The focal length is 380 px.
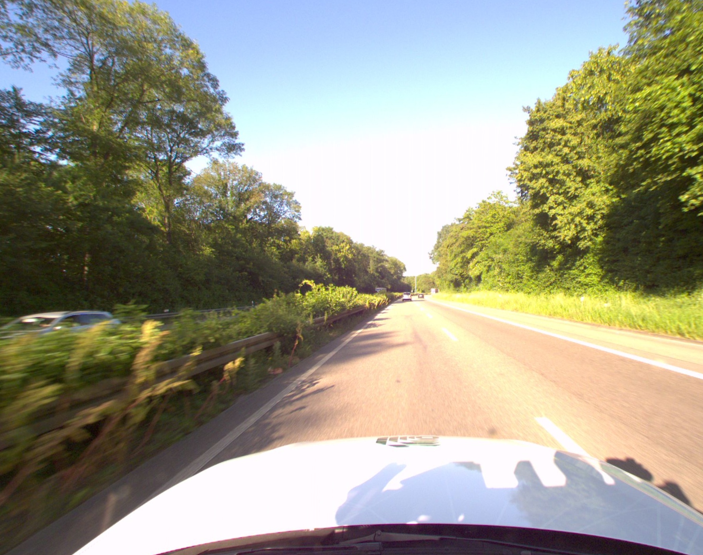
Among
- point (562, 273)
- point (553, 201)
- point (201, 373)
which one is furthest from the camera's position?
point (562, 273)

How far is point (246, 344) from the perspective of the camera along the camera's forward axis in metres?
7.43

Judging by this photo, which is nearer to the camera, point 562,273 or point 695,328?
point 695,328

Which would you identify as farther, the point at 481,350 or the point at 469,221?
the point at 469,221

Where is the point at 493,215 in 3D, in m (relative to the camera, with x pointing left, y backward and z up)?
(-24.48, -62.90, 10.43)

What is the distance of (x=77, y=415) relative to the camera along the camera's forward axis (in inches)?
119

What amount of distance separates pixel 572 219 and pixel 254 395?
2337cm

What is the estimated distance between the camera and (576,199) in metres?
24.0

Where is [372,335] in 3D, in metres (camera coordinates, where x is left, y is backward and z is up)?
(-0.86, -14.13, -2.12)

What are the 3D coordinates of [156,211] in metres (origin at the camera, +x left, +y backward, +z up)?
(27.67, -60.64, 9.31)

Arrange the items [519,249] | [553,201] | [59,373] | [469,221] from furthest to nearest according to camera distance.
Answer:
[469,221] > [519,249] > [553,201] > [59,373]

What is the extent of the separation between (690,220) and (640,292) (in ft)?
15.2

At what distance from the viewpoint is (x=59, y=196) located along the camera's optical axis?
72.2ft

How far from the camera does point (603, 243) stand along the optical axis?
21.4 m

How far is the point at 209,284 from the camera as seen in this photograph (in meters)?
41.9

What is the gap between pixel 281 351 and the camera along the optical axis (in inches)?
315

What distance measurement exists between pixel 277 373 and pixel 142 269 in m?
28.5

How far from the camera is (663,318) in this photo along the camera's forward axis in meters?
11.5

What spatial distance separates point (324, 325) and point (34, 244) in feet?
49.5

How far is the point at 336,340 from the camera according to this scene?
41.6 ft

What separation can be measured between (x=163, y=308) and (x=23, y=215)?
10.3 meters

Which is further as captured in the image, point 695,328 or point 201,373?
point 695,328

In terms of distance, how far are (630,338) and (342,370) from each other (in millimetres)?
9153
